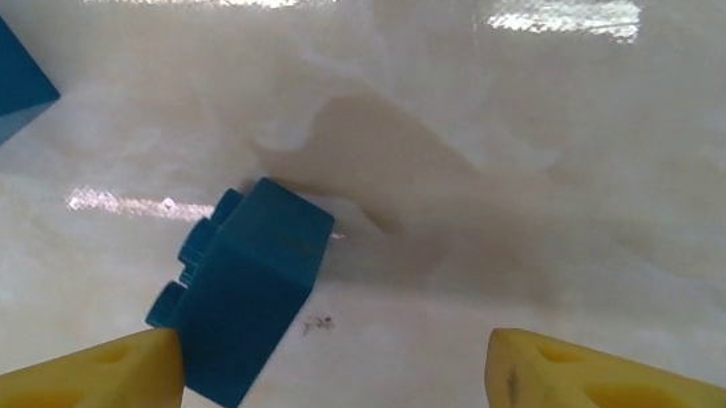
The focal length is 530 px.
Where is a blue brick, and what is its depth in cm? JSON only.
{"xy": [253, 257], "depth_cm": 8.9}
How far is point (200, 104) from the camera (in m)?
0.113
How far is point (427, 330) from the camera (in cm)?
12.1
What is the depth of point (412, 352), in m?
0.123
